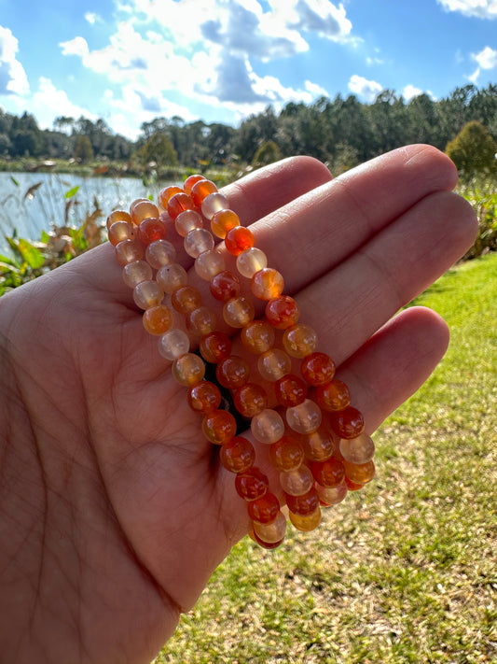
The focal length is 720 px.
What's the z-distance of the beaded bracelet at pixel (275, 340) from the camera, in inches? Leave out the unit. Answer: 6.2
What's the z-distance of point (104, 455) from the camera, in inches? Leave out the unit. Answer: 5.8
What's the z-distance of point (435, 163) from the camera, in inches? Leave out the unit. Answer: 6.4
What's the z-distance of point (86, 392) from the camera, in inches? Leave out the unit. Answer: 5.9
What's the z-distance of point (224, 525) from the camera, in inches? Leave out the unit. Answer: 5.8
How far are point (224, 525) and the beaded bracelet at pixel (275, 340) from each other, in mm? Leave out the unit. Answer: 40
